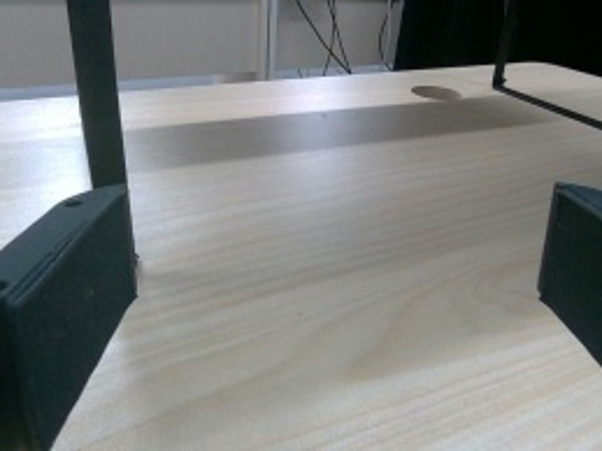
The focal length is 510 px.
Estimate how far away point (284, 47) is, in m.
1.499
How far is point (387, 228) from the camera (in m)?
0.254
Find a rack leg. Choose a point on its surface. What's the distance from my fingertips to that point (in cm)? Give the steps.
Where the fingertips would meet: pixel (339, 207), depth ≈ 11.4 cm
Rack leg: pixel (89, 43), depth ≈ 17.7 cm
Ahead = object depth − fingertip depth = 17.7 − 11.4 = 6.3 cm
Right of the fingertips ≈ -8.2 cm
Down from the fingertips ≈ -5.3 cm
Straight-line distance = √(ahead² + right² + down²) = √(6.3² + (-8.2)² + (-5.3)²) = 11.6 cm
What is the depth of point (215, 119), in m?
0.390
